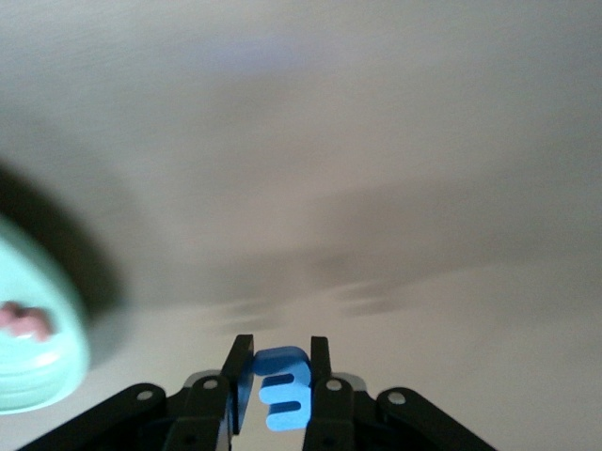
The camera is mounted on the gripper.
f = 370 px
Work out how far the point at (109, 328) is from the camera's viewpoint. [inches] ~9.2 inches
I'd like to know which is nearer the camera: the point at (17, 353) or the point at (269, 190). the point at (269, 190)
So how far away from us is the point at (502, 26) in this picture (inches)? ~5.2 inches
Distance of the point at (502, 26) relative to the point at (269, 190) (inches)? ~4.4 inches
